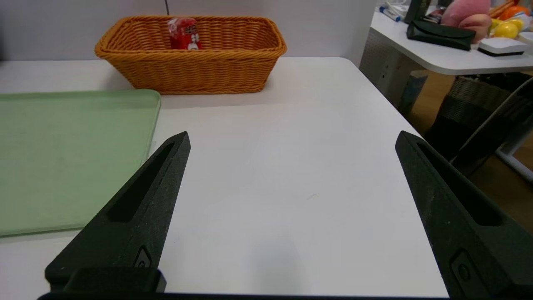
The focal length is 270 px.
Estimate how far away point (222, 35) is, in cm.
54.8
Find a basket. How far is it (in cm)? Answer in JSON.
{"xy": [226, 68], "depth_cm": 43.2}
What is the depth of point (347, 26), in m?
0.602
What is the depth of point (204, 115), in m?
0.427
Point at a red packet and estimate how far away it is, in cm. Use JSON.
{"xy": [182, 25], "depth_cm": 45.1}
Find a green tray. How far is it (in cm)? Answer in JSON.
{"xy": [76, 133], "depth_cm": 37.4}
